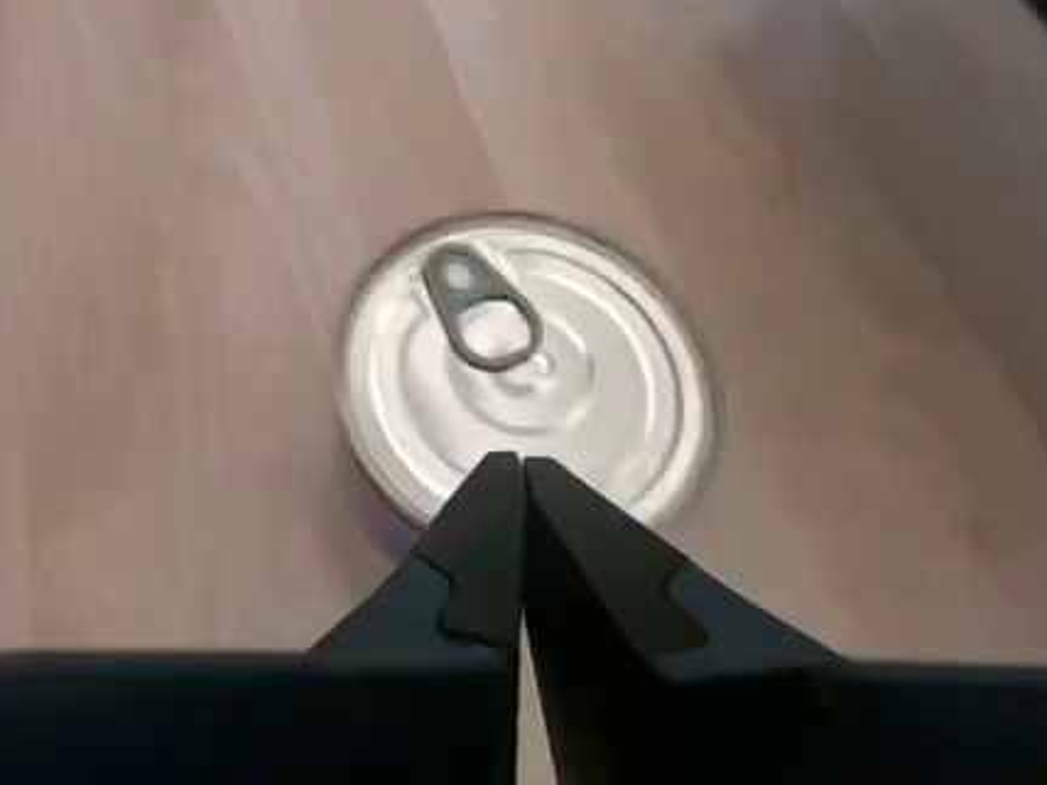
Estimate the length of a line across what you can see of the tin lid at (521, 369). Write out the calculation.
True span ≈ 8.0 cm
Edges: (344, 371), (704, 367)
Span in pixels = √((704 − 344)² + (371 − 367)²) = 360 px
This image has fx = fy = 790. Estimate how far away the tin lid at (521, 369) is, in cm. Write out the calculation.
Distance from the camera = focal length × true span ÷ span in pixels = 790 × 8.0 ÷ 360 = 17.6 cm
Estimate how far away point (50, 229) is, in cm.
21.5
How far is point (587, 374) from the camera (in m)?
0.17
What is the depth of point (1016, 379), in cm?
25.6
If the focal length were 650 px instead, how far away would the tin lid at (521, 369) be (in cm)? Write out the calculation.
Distance from the camera = focal length × true span ÷ span in pixels = 650 × 8.0 ÷ 360 = 14.4 cm
